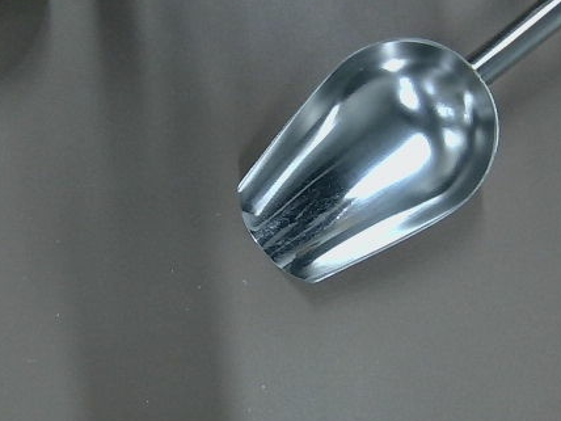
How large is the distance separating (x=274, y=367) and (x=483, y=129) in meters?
0.176

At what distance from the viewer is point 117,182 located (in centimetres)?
35.9

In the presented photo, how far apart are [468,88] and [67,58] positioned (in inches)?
9.06

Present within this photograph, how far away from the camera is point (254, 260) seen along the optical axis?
1.165 feet

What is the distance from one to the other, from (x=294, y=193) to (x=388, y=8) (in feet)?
0.404

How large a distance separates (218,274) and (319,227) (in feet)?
0.224

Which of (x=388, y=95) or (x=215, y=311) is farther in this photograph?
(x=215, y=311)

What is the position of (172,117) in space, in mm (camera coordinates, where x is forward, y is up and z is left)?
(359, 55, 64)

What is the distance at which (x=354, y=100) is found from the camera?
1.069 ft

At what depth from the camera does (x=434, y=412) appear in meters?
0.349

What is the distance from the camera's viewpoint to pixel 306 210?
33.4 centimetres

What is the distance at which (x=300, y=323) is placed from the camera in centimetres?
35.3

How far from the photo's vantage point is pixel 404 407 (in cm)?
35.0

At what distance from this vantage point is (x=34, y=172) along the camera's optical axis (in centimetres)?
36.1

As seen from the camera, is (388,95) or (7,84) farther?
(7,84)

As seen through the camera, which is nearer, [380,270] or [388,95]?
[388,95]

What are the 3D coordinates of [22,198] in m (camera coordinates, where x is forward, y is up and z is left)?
(0.361, 0.007, 0.155)

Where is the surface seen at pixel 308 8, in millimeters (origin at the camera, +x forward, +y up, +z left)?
(359, 118, -16)

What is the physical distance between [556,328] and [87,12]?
0.331m

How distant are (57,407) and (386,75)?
0.887 ft

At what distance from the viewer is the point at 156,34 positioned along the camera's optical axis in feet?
1.186
